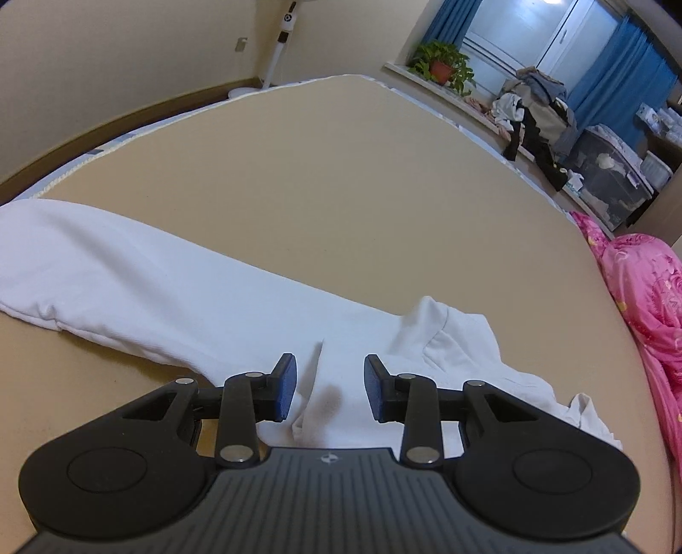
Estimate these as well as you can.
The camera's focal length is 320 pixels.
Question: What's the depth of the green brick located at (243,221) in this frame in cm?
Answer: I can't answer that: there isn't a green brick in the photo.

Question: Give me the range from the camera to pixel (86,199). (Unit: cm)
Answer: Roughly 24.1 centimetres from the viewpoint.

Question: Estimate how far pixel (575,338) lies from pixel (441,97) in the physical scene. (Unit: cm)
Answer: The distance is about 157.1 centimetres.

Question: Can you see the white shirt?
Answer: yes

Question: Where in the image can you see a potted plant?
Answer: (440,64)

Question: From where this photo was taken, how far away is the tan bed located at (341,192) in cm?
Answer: Close to 41.3 centimetres.

